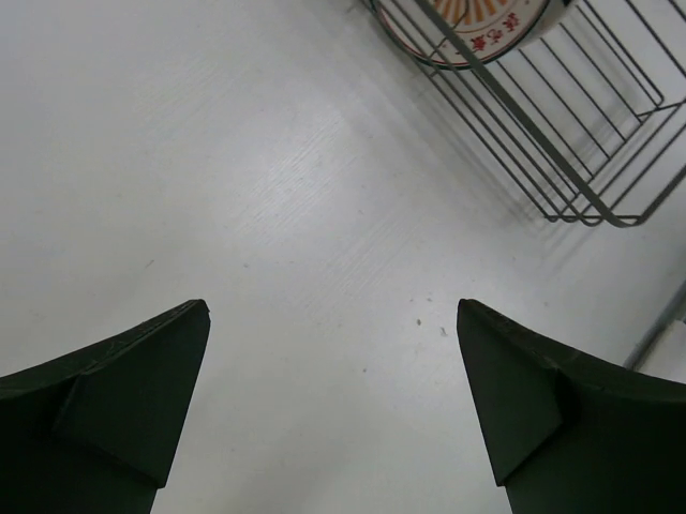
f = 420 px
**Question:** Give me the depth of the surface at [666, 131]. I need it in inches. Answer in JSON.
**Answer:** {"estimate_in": 19.1}

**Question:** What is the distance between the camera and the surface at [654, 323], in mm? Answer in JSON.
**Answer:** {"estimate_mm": 467}

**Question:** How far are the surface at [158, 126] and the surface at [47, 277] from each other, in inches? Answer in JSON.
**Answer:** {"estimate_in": 6.2}

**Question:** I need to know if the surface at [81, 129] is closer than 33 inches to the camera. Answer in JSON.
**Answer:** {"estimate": true}

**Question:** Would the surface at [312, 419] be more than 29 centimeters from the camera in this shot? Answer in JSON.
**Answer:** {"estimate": true}

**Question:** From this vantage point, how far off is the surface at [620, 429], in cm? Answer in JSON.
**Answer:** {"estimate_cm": 6.1}

